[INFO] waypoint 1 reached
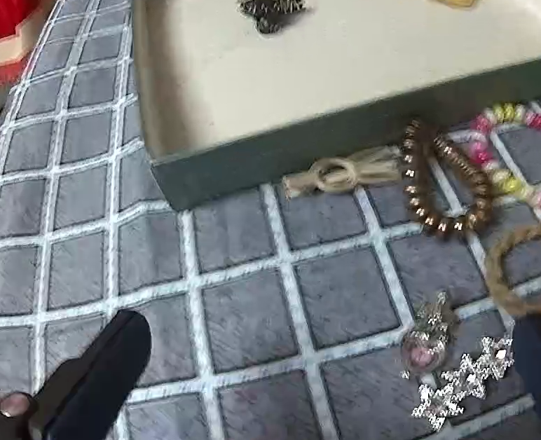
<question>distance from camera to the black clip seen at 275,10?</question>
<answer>25.9 centimeters</answer>
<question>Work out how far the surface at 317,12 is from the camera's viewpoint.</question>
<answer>27.6 centimeters</answer>
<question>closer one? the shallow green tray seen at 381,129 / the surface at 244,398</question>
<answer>The surface at 244,398</answer>
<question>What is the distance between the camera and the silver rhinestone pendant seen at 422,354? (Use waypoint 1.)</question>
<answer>15.4 centimeters</answer>
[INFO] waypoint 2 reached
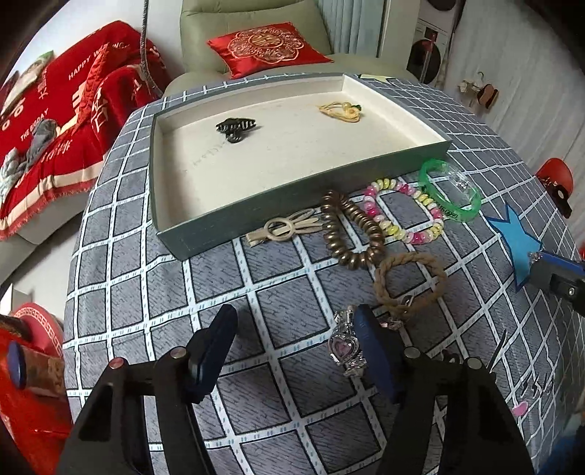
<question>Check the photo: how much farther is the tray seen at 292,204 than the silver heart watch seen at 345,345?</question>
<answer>3.7 centimeters</answer>
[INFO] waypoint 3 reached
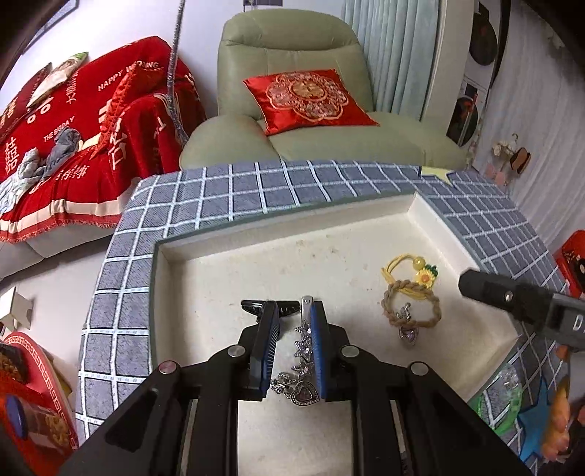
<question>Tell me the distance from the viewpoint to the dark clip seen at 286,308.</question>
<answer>16.3 centimeters</answer>
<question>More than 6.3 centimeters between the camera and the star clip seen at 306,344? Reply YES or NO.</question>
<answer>YES</answer>
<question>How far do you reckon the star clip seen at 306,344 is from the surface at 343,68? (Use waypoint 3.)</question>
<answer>120.0 centimeters</answer>
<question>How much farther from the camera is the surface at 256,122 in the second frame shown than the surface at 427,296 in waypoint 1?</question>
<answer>6.2 centimeters</answer>
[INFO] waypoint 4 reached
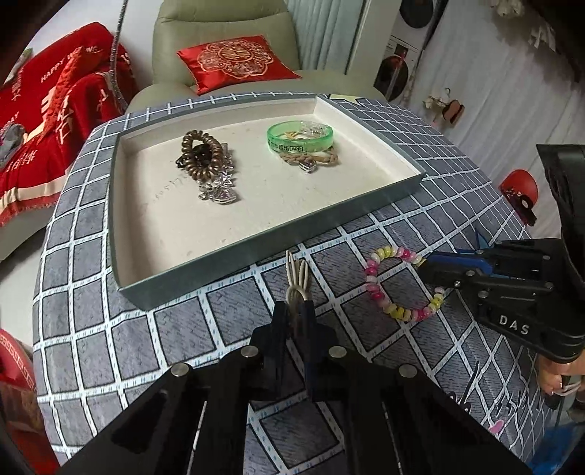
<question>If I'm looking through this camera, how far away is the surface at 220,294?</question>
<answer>13.7 centimeters</answer>
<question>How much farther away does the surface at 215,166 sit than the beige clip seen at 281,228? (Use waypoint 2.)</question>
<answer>3.4 centimeters</answer>
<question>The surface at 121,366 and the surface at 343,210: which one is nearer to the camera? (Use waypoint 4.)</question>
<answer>The surface at 121,366</answer>
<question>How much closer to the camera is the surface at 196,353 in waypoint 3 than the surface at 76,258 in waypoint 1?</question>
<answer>5.3 centimeters</answer>
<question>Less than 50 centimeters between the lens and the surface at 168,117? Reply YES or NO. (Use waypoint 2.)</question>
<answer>YES</answer>
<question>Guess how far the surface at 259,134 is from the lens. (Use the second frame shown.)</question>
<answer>21.4 centimeters</answer>
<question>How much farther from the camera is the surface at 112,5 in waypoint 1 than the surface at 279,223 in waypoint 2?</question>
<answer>16.8 centimeters</answer>
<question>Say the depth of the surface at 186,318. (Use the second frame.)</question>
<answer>12.5 centimeters</answer>
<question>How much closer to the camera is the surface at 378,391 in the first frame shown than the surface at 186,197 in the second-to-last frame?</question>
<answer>11.9 centimeters</answer>
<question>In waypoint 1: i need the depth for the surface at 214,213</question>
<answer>20.1 centimeters</answer>
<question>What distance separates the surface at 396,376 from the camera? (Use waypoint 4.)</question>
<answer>6.4 centimeters</answer>
